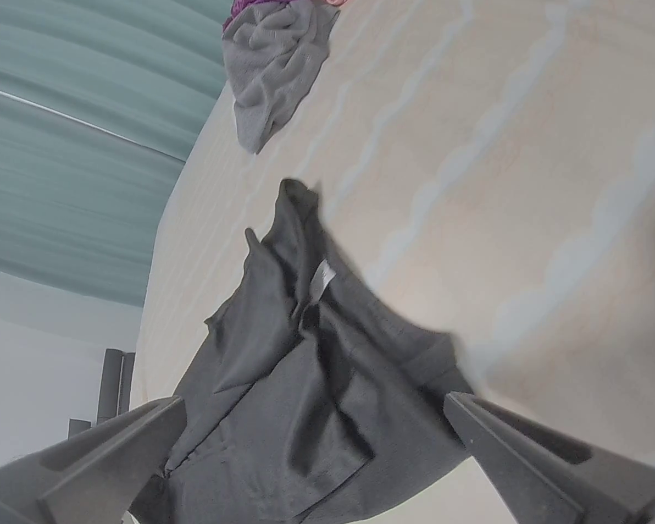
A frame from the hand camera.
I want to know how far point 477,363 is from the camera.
10.9 centimetres from the camera.
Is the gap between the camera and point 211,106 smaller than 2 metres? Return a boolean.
true
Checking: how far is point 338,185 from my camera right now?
It's roughly 22.0 centimetres from the lens.
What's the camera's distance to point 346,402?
Its depth is about 14.7 centimetres.
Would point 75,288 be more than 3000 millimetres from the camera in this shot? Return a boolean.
false
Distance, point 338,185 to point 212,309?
Estimated: 25.0 centimetres.
